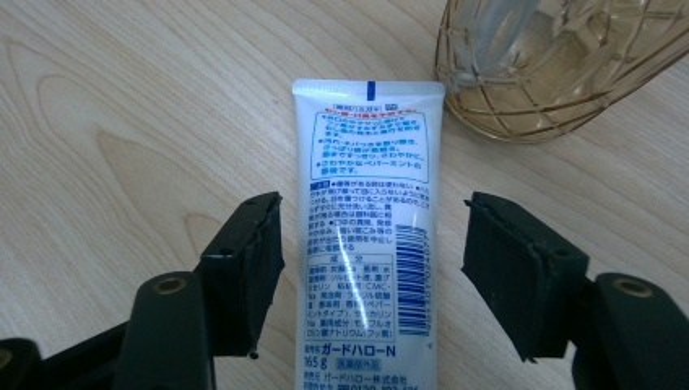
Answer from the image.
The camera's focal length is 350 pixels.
- For the toothpaste tube seen at column 369, row 236 and the spot at column 187, row 181, which is farther from the camera?
= spot at column 187, row 181
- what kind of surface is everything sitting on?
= it's a light surface with a wood grain pattern.
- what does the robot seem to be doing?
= getting ready to grab the tube
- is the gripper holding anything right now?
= no, its jaws are open and empty
